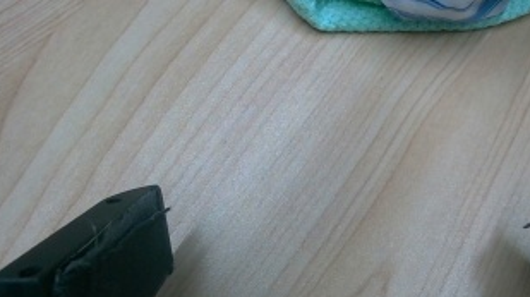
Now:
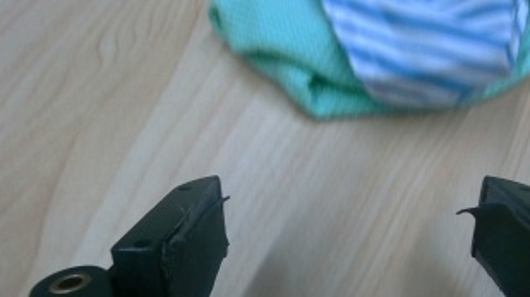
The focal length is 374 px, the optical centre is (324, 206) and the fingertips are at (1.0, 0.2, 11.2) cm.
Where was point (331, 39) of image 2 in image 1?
out of view
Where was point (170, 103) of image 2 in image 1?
[160, 7]
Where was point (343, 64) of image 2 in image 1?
out of view
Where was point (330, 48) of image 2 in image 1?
out of view
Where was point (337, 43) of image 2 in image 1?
out of view
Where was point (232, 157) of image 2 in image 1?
[222, 65]
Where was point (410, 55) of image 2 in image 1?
out of view
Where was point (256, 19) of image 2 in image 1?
out of view
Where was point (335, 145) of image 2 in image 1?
[337, 60]
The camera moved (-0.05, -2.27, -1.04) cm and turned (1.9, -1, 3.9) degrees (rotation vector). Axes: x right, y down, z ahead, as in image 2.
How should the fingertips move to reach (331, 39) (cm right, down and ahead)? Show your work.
In image 1: out of view, so can't triangulate
Estimated depth ≈ 13.1 cm
Right of the camera = (x - centre x) × depth / focal length = (331 - 324) × 13.1 / 374 = 0.2 cm
Down from the camera = (y - centre y) × depth / focal length = (39 - 206) × 13.1 / 374 = -5.8 cm
From the fingertips = (right, down, depth) - fingertips = (0.2, -5.8, 13.1) - (1.0, 0.2, 11.2) = (-0.8, -6.0, 1.9) cm
Would the fingertips close on that exact spot? no
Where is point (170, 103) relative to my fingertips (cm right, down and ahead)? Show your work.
In image 1: (160, 7)
Lens distortion: small
Without the rotation = (160, 7) rotated by (-1.9, 1, -3.9) degrees = (158, 35)
Disparity in y = 35 - 103 = -68 px
Pixels from centre = 35 - 206 = -171 px
Depth = (focal length × move down - pixels from centre × move ahead) / disparity = (374 × (-2.27) - (-171) × (-1.04)) / (-68) = (-848.98 - 177.84) / (-68) = -1026.82 / (-68) = 15.1 cm
Right of the camera = (x - centre x) × depth / focal length = (170 - 324) × 15.1 / 374 = -6.2 cm
Down from the camera = (y - centre y) × depth / focal length = (103 - 206) × 15.1 / 374 = -4.2 cm
From the fingertips = (right, down, depth) - fingertips = (-6.2, -4.2, 15.1) - (1.0, 0.2, 11.2) = (-7.2, -4.4, 3.9) cm
Would the fingertips close on that exact spot? no
